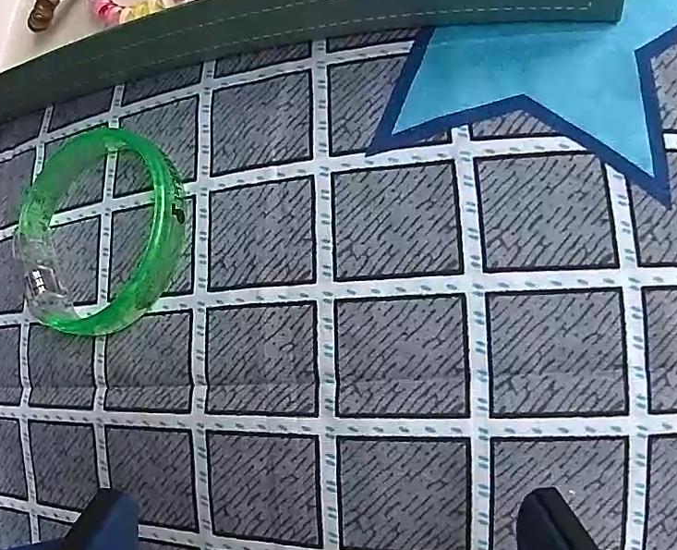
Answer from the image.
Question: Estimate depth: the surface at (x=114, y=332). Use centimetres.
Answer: It's roughly 19.0 cm from the lens.

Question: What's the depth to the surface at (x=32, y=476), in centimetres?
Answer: It's roughly 19.4 cm from the lens.

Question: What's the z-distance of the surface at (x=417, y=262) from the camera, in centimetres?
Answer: Estimated at 15.9 cm.

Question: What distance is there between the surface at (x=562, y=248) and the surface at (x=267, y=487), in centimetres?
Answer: Estimated: 11.0 cm.

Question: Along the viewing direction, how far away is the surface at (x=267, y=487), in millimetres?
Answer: It's 161 mm away.

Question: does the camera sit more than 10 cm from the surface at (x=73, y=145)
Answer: Yes.

